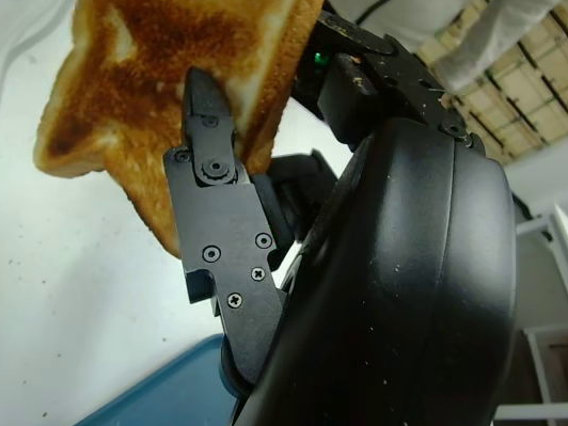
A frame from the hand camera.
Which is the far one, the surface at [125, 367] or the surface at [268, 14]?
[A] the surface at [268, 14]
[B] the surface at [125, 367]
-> [B]
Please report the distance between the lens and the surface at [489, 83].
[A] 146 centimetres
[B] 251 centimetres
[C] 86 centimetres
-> [B]
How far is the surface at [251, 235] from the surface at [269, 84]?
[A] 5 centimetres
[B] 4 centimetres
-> [A]
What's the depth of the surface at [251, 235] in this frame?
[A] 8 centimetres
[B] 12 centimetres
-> [A]
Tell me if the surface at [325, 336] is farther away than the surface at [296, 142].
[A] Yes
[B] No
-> [B]
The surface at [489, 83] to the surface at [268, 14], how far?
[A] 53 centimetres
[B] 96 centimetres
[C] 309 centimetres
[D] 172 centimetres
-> [C]
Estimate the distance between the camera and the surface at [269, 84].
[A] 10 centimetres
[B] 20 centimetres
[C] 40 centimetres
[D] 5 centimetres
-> [A]
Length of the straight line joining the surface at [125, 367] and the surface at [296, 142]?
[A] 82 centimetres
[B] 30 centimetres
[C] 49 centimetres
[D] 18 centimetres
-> [B]
